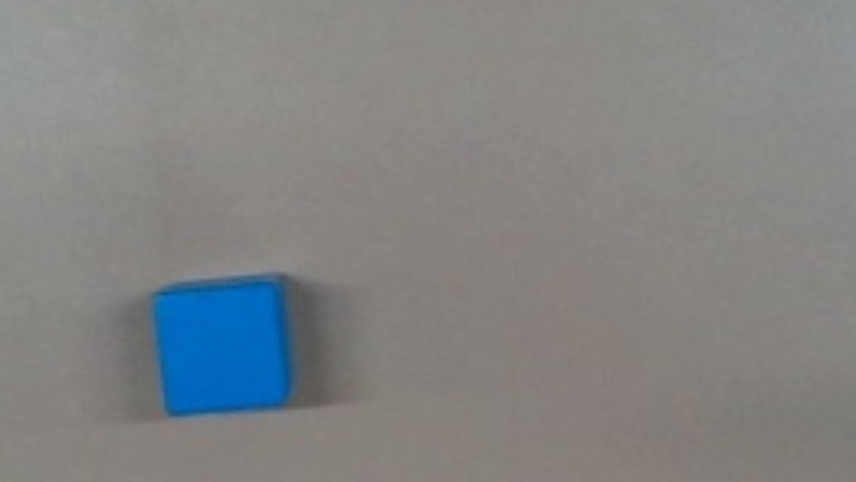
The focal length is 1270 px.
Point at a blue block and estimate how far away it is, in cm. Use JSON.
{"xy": [221, 339], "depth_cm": 49.8}
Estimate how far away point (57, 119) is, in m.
0.534
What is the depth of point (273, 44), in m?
0.527
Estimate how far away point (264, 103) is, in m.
0.532
